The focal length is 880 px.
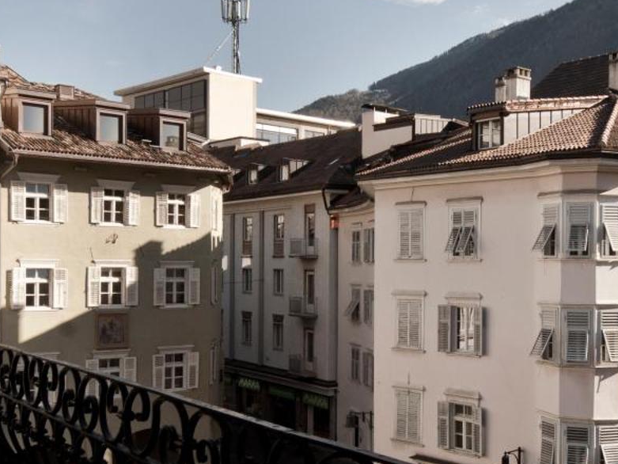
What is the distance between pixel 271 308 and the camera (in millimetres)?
40665

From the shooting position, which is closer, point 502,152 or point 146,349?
point 502,152

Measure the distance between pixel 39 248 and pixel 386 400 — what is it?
40.8 ft

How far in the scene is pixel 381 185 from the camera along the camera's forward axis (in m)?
27.1

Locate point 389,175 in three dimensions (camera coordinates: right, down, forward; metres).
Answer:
(2.45, -1.68, 26.49)

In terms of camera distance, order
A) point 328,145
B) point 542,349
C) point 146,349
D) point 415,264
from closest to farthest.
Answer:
point 542,349
point 415,264
point 146,349
point 328,145

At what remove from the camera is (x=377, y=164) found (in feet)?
109

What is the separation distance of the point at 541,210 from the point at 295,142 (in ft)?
80.5

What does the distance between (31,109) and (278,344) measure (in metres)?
16.0

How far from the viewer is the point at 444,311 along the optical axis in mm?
25300

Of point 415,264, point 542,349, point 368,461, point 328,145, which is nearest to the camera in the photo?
point 368,461

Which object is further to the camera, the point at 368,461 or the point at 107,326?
the point at 107,326

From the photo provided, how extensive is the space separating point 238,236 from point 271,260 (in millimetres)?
3115

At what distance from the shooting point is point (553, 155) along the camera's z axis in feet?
71.9

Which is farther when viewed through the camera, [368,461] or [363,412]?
[363,412]

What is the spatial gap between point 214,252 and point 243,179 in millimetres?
10452

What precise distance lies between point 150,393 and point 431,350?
74.4 ft

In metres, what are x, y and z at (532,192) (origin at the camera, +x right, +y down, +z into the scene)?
(5.86, -1.03, 22.95)

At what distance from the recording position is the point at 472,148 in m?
26.3

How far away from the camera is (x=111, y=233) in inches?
1209

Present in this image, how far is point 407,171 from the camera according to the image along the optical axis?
26.0 metres

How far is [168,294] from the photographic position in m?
32.1

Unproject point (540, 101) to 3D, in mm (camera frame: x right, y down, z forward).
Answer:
(6807, -3797, 25861)
